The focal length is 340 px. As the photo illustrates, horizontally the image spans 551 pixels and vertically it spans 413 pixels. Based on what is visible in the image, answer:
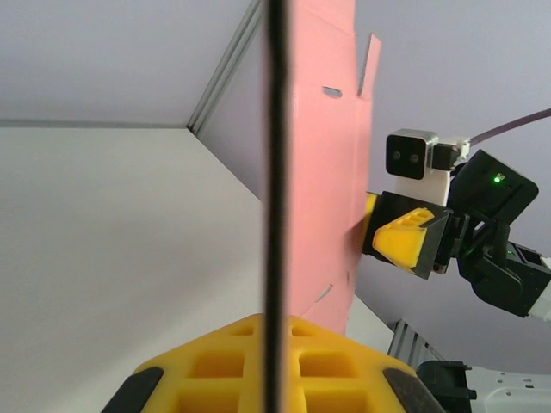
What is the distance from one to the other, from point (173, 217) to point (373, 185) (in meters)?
0.431

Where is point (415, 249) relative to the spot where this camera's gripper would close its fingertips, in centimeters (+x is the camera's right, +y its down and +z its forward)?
(10.7, -0.1, 16.4)

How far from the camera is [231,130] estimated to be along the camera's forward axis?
91.6 cm

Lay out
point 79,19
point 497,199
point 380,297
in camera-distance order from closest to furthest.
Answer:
point 497,199 < point 79,19 < point 380,297

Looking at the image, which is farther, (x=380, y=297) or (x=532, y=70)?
(x=380, y=297)

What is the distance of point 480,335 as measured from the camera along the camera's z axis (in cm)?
70.5

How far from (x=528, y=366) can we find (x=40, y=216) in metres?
0.914

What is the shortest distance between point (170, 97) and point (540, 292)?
806mm

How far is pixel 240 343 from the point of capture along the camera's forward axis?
7.2cm

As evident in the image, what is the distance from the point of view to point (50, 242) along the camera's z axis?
43.0 cm

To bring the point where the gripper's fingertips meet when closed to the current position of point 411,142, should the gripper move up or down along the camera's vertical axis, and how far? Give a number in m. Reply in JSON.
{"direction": "up", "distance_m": 0.093}

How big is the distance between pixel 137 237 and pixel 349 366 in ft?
1.646

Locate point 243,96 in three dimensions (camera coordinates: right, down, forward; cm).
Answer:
(-7.7, -28.5, 87.7)

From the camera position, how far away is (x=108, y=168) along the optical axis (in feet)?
1.965

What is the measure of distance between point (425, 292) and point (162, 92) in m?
0.761

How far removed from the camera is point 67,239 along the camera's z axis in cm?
44.6

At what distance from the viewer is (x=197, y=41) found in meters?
0.757

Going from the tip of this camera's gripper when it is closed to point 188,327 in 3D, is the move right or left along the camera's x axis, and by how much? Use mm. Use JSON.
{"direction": "left", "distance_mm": 114}

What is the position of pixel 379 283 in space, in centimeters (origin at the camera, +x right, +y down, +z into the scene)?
(25.0, 18.1, 79.1)

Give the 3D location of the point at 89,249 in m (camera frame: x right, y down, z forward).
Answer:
(-0.248, 0.058, 0.455)

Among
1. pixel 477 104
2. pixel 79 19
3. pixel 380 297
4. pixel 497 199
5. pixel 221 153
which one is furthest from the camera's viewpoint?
pixel 221 153

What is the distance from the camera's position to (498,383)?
415 mm

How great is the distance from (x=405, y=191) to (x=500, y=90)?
439 mm

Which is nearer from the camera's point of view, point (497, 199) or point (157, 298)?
point (497, 199)

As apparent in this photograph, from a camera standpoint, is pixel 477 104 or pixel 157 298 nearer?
pixel 157 298

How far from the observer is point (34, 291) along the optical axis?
14.73 inches

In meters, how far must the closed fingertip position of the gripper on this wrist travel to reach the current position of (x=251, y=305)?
0.467
